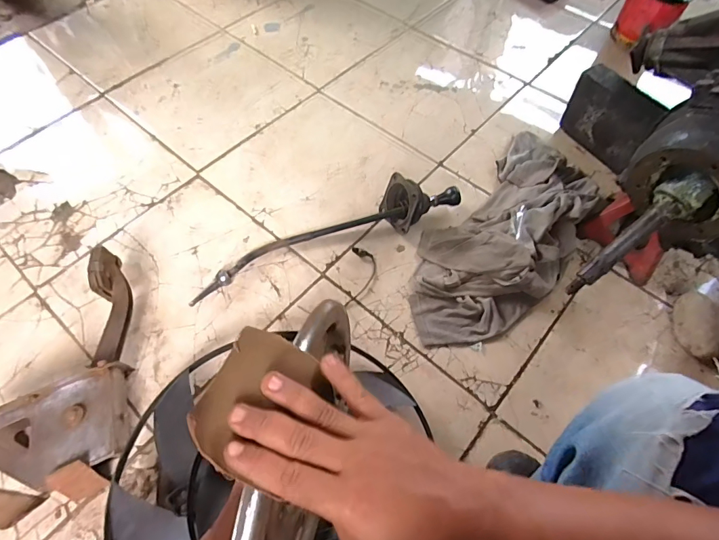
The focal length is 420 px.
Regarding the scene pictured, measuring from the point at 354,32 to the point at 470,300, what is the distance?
2.803ft

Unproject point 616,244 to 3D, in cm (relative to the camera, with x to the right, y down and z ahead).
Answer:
(36.7, -3.6, 59.8)

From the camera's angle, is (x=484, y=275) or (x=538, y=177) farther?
(x=538, y=177)

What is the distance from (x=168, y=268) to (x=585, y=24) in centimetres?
131.4

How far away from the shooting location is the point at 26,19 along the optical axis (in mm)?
1149

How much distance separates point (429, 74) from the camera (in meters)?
1.113

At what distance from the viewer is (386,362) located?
0.758 metres

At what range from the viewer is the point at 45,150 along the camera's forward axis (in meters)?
0.967

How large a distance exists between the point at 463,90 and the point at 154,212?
808 millimetres

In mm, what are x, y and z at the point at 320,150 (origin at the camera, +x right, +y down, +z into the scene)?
(-93, -284, 993)

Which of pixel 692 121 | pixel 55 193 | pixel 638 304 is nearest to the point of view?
pixel 692 121

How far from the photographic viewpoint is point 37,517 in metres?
0.626

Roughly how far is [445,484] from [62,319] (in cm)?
80.3

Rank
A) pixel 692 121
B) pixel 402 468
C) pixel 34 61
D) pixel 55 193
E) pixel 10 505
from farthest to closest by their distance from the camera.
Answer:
pixel 34 61 > pixel 55 193 > pixel 10 505 > pixel 692 121 > pixel 402 468

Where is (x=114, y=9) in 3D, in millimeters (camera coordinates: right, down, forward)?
(-695, -740, 1188)

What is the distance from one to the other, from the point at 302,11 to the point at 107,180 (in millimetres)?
730

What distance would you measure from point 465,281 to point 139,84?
941mm

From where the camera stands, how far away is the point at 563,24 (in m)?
1.245

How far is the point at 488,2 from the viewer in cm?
124.4

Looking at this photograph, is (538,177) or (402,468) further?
(538,177)

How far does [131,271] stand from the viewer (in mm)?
833

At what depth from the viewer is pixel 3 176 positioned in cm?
93.4

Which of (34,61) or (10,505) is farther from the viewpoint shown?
(34,61)
